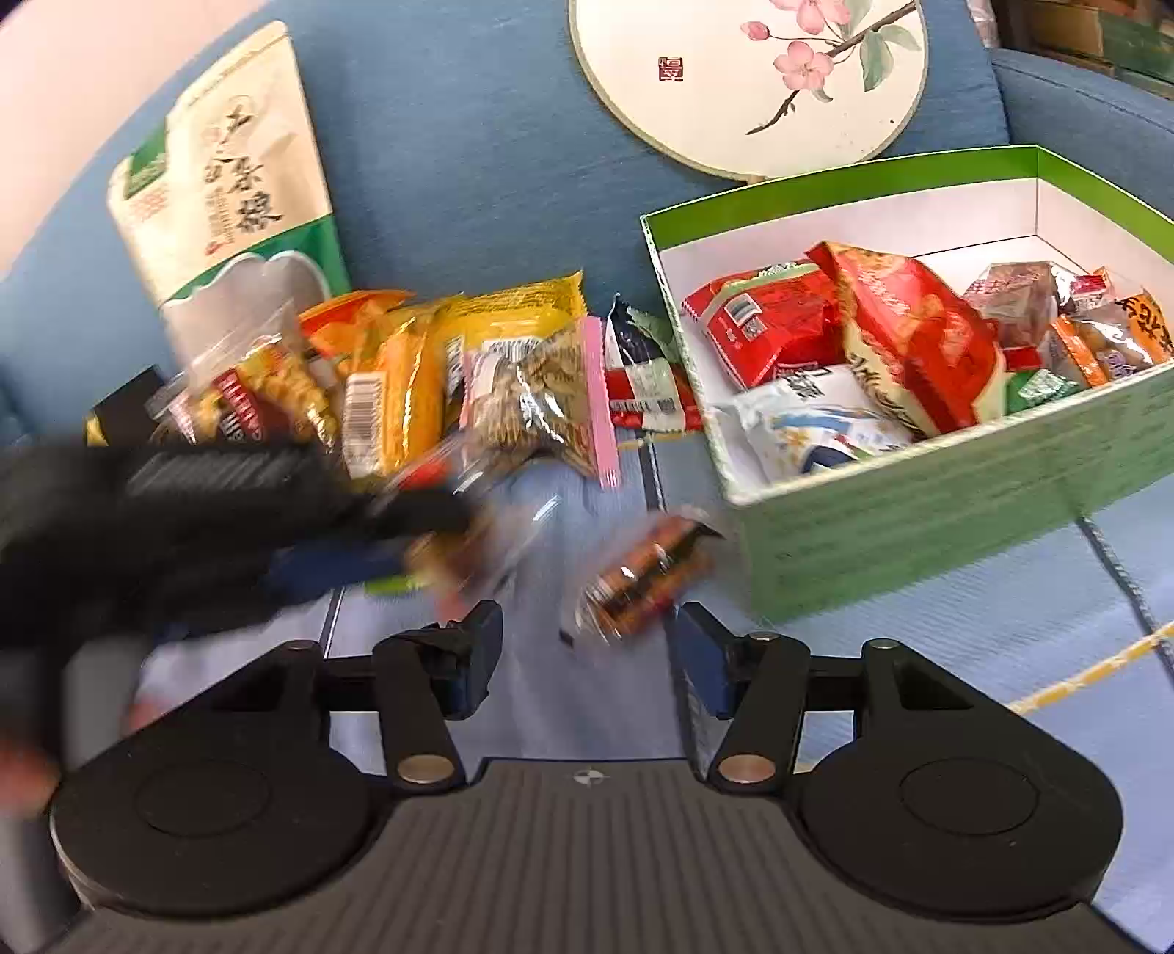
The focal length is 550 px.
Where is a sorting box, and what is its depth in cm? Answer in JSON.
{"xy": [918, 514], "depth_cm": 13.0}
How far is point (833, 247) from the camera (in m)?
0.170
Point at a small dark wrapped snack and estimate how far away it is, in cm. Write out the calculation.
Position in the image: (639, 580)
Opposite edges: (587, 644), (700, 519)
Size in the image = √((700 − 587)² + (644 − 519)²) = 169 px
True size ≈ 5.9 cm
Distance from the camera = focal length × true size / size in the image = 550 × 5.9 / 169 = 19.2 cm
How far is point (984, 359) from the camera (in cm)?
13.7
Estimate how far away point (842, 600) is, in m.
0.161
